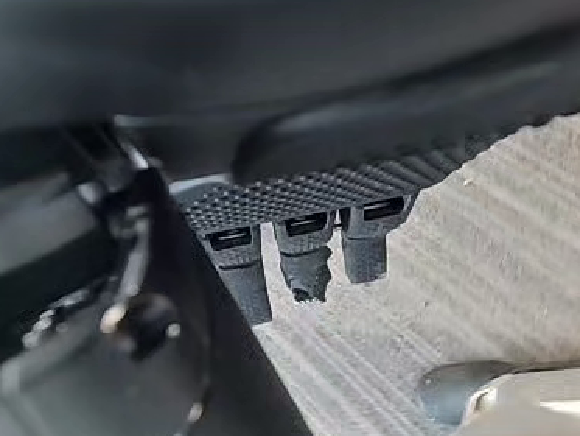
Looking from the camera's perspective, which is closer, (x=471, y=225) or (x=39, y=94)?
(x=39, y=94)

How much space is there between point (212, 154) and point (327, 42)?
24 mm

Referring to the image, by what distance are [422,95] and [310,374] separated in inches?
22.64

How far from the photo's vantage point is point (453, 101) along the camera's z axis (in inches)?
2.76

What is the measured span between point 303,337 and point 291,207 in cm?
52.1

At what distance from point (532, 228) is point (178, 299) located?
1.867 feet

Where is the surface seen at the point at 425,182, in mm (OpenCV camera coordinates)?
(28, -7, 103)

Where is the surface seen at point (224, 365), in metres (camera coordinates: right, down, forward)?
(-0.009, 0.021, 0.065)

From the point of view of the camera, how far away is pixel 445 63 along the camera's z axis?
0.065 meters

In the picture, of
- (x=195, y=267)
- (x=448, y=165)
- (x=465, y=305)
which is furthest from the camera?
(x=465, y=305)

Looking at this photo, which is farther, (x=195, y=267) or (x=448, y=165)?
(x=448, y=165)

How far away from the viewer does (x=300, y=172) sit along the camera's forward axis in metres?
0.078

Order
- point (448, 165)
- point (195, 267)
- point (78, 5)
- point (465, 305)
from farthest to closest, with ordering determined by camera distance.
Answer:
1. point (465, 305)
2. point (448, 165)
3. point (195, 267)
4. point (78, 5)

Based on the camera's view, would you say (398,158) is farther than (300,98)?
Yes

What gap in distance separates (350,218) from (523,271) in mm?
483

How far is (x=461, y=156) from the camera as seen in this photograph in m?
0.091

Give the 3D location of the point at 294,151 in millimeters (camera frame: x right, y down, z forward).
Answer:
(1, -10, 72)

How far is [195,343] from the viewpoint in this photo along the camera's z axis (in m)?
0.061

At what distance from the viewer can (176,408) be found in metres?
0.058

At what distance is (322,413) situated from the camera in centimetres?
59.1

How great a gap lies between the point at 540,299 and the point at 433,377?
0.471 feet

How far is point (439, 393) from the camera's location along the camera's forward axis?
1.686 ft

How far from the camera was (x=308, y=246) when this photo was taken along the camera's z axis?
16.1 centimetres
